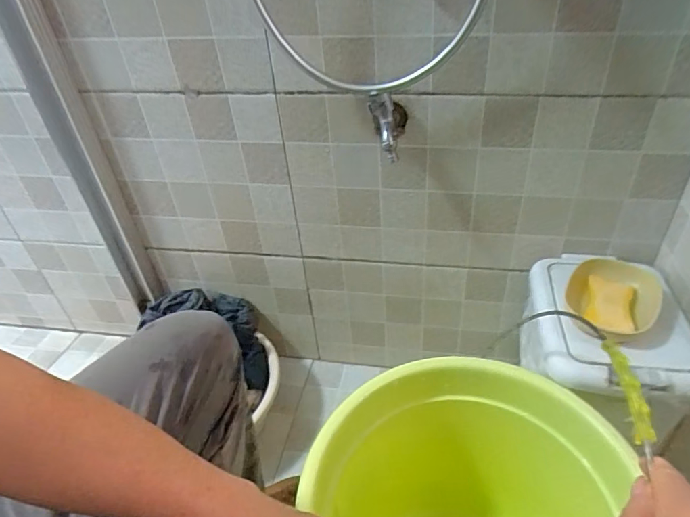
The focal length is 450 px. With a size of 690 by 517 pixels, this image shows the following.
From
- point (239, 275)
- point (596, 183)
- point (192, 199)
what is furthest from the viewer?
point (239, 275)

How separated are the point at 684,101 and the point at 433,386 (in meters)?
0.484

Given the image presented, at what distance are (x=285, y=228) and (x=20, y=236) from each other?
555mm

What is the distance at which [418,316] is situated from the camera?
866mm

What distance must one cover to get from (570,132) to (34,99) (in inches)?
31.89

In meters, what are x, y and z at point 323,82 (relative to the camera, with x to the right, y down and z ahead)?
(-0.027, -0.235, 0.608)

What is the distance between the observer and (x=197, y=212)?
82.0 cm

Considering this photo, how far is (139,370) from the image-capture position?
451 millimetres

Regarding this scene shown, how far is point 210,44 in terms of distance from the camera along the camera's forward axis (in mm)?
639

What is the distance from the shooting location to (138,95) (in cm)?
70.5

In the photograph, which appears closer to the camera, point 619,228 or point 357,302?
point 619,228

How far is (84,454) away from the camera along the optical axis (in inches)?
12.10

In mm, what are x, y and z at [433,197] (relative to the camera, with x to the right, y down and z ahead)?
(142, -96, 705)

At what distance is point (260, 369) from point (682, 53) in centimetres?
80.6

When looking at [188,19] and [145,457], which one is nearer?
[145,457]

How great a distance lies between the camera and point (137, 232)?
2.871 feet

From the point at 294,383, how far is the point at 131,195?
0.478 meters

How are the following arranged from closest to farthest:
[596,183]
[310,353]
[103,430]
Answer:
[103,430] → [596,183] → [310,353]

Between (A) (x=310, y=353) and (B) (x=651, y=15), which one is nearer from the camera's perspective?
(B) (x=651, y=15)

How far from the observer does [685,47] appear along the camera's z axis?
20.20 inches

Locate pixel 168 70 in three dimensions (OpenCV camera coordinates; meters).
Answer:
(-0.255, -0.275, 0.680)

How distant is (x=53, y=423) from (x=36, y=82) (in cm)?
63.8

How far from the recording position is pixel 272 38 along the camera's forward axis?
1.958ft
